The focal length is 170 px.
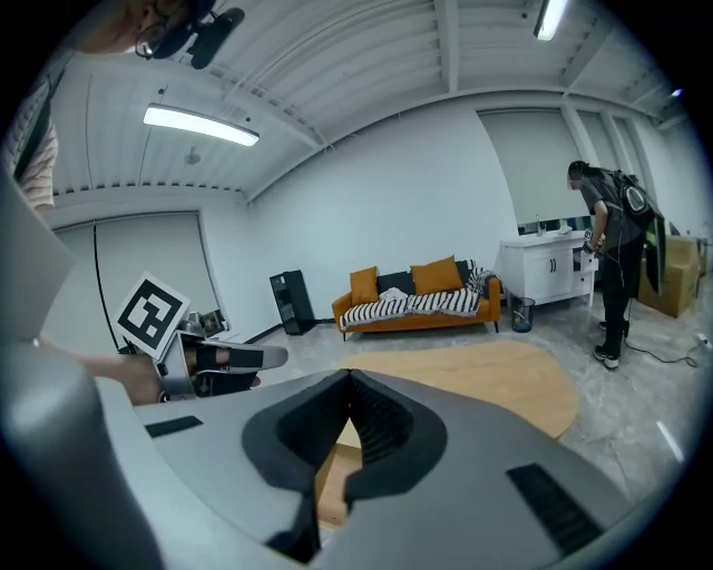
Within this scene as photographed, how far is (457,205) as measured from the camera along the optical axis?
5.476ft

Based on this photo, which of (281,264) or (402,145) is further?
(281,264)

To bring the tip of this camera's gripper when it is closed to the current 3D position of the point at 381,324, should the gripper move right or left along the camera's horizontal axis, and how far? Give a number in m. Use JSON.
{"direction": "right", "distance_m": 0.316}

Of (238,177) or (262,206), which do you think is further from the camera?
(262,206)

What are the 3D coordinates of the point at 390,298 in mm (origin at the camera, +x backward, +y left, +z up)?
(-1942, -458, -132)

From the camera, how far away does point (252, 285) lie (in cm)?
287.6

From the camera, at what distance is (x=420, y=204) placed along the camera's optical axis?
6.031 ft

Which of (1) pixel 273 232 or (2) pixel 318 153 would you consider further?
(1) pixel 273 232

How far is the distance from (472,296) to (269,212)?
3342 millimetres

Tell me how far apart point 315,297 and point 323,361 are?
129.3 cm

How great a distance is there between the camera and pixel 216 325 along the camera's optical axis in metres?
2.349

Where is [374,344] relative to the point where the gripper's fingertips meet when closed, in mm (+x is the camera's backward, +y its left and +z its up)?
(-1706, -268, -582)

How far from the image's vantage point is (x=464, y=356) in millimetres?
611

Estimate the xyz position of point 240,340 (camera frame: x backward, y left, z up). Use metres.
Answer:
(-2.543, 1.929, -0.909)

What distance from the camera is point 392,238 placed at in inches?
82.03

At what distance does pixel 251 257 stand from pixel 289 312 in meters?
1.339

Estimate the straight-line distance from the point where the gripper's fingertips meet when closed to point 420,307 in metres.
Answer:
1.556

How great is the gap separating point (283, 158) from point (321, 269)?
1.951m

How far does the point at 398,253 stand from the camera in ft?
6.892

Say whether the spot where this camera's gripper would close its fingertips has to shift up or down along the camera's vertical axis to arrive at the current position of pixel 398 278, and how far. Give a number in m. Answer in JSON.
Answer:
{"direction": "up", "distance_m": 0.167}

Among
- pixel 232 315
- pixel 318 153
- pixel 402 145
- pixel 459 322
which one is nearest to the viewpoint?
pixel 459 322

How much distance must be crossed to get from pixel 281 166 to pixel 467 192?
9.010ft

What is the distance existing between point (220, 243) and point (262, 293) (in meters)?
1.196

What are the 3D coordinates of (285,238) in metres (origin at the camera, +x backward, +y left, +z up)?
(-2.762, 1.144, 0.854)

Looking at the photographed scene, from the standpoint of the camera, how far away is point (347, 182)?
212.2cm

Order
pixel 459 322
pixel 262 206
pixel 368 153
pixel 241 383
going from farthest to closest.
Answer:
1. pixel 262 206
2. pixel 368 153
3. pixel 459 322
4. pixel 241 383

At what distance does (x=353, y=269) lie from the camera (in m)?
2.412
